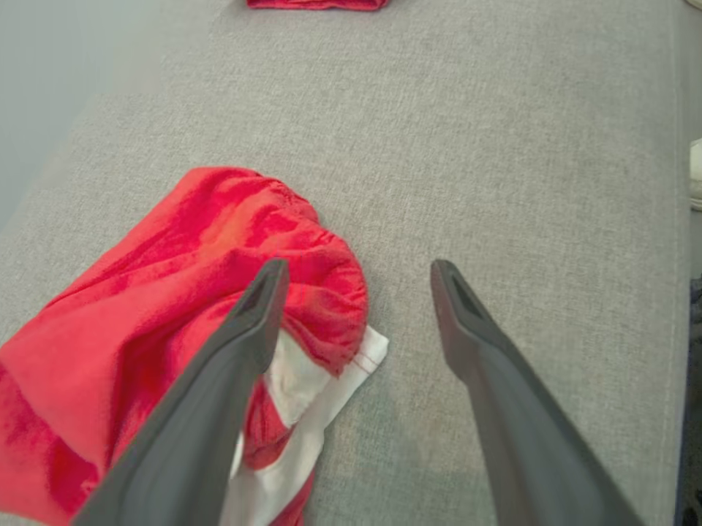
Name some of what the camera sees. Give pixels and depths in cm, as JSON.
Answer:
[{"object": "garment", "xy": [172, 292], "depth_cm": 11.0}]

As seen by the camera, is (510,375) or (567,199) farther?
(567,199)

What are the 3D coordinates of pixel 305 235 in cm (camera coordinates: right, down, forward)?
(-2.0, -1.2, 15.7)

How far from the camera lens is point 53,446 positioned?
11.2cm

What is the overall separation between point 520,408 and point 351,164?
0.17 m

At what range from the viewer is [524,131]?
0.663ft

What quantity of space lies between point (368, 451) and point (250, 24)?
32.9 centimetres

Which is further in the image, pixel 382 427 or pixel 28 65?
pixel 28 65

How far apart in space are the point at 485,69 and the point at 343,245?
161 millimetres

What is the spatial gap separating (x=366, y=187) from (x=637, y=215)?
0.14m

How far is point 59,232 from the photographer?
247mm

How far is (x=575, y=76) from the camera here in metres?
0.21

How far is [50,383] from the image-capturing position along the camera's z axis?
9.9 cm

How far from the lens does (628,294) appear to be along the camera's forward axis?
0.17 metres

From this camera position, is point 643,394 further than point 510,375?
Yes

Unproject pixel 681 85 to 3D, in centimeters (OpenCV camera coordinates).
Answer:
(20.7, -11.1, 21.1)

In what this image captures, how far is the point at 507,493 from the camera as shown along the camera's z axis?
6.1 cm

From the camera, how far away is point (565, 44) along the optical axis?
0.22m
